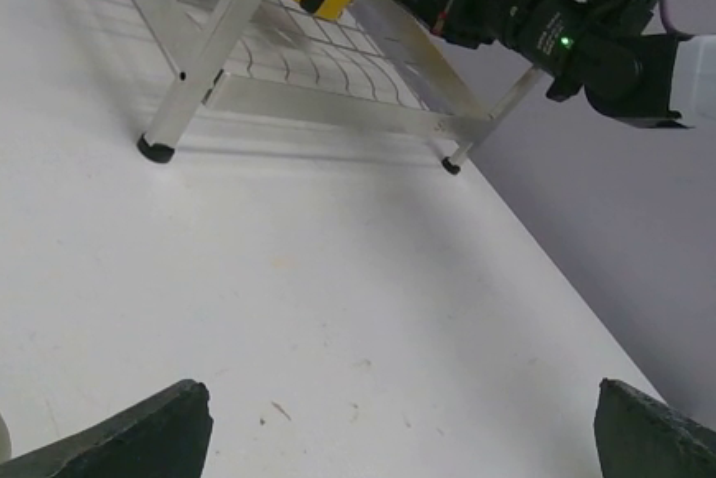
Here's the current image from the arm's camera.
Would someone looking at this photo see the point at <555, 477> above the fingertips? No.
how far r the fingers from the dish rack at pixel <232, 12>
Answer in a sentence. The dish rack at pixel <232, 12> sits 0.314 meters from the gripper's fingertips.
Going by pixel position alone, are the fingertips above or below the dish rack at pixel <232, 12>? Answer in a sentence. The fingertips appear below the dish rack at pixel <232, 12> in the photo.
